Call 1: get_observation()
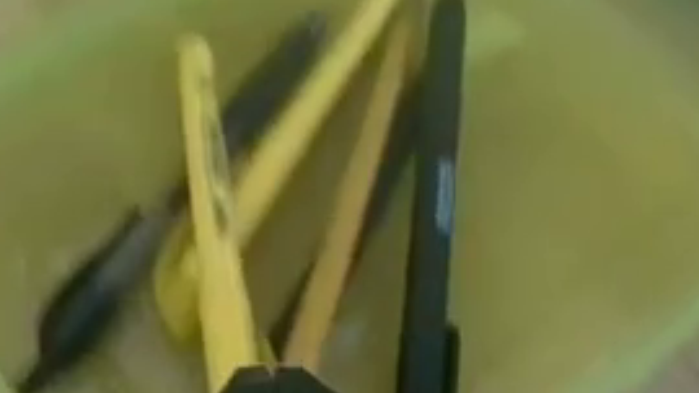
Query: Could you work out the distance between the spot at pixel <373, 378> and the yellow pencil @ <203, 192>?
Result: 5.8cm
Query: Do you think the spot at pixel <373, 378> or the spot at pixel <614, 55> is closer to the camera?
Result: the spot at pixel <373, 378>
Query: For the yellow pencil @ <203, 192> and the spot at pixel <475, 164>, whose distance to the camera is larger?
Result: the spot at pixel <475, 164>
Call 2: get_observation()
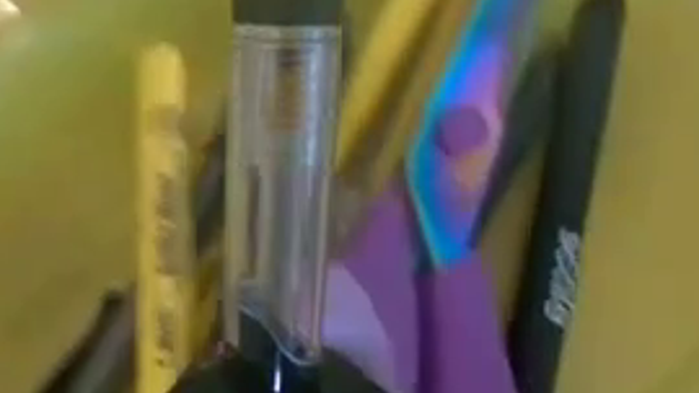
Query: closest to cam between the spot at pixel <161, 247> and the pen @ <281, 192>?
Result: the pen @ <281, 192>
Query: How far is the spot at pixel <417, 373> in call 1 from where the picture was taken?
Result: 18.3cm
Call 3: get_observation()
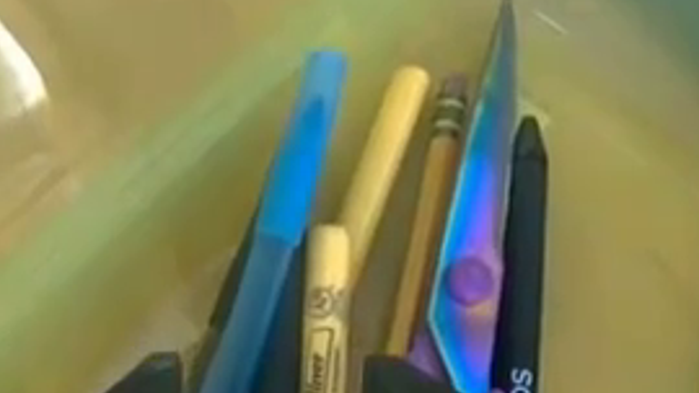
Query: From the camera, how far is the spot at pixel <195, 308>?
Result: 18.3cm
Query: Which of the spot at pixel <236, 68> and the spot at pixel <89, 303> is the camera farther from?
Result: the spot at pixel <236, 68>
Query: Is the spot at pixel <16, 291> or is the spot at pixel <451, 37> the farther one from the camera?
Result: the spot at pixel <451, 37>
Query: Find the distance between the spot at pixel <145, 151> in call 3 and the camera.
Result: 19.9cm
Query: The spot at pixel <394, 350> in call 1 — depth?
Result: 19.7cm
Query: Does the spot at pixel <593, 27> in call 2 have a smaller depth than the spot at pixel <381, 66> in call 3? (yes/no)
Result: yes
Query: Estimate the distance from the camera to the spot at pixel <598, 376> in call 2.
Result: 16.2cm
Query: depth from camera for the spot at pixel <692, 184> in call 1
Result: 23.6cm
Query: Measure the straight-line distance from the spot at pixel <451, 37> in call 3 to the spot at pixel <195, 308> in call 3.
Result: 10.0cm
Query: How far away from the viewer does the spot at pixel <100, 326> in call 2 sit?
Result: 15.5cm
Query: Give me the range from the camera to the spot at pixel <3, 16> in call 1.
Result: 24.3cm
